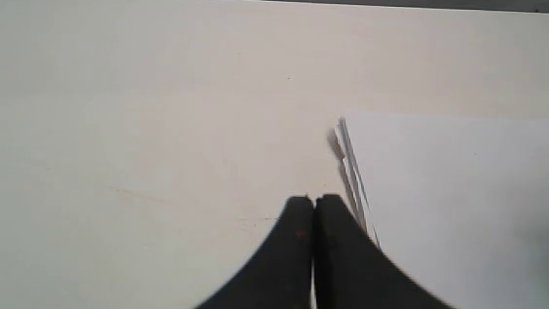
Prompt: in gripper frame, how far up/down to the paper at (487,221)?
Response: down by 12.5 centimeters

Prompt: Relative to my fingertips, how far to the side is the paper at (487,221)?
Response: right by 13.1 centimeters

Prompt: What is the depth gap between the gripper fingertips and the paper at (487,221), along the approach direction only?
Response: 21.0 centimeters

